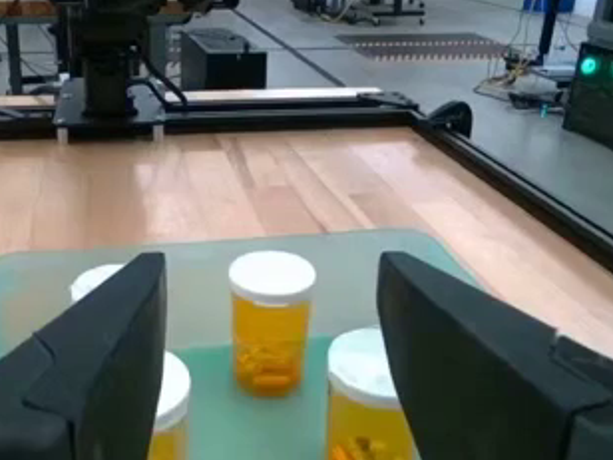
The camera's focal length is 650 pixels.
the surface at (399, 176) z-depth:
0.679 m.
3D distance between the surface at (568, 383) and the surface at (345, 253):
0.325 m.
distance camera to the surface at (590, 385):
0.069 m.
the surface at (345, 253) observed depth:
0.395 m.
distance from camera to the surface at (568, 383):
0.070 m.
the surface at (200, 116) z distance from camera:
0.757 m.
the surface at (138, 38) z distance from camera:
0.676 m.
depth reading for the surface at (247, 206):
0.579 m.
